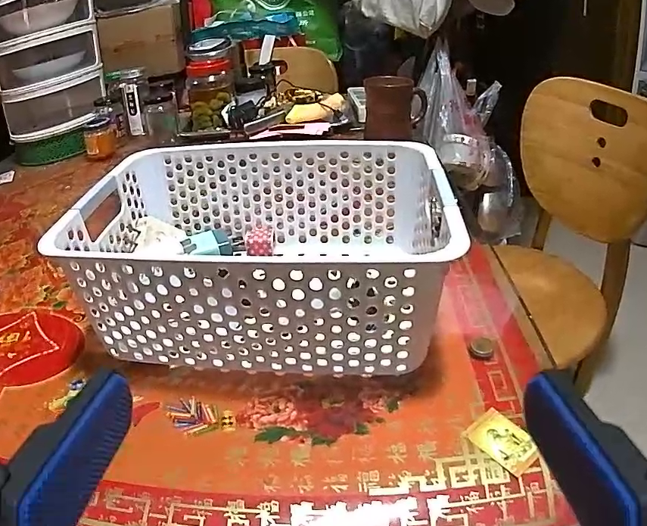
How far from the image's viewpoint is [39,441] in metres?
0.08

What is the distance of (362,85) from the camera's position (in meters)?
1.35

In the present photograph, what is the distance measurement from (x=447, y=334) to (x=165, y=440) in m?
0.25

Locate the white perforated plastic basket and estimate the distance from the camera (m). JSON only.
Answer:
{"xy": [256, 314], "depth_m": 0.309}

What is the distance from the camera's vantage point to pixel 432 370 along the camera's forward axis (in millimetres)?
365

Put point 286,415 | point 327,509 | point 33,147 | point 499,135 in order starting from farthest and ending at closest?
point 499,135 → point 33,147 → point 286,415 → point 327,509

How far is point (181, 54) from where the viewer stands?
121.1 cm

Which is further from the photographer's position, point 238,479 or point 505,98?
point 505,98

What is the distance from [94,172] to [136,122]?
0.565 ft

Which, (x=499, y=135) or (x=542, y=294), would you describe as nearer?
(x=542, y=294)

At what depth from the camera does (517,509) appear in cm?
25.6

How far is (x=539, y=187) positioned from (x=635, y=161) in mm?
278

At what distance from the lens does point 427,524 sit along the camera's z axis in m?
0.26

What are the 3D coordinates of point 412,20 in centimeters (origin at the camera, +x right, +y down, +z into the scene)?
(19.7, -53.8, 92.2)

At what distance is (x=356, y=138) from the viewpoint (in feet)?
2.77

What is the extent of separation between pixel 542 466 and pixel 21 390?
432 mm

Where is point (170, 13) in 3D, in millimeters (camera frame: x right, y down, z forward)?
(-430, -689, 1111)

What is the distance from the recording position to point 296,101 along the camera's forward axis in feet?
3.12
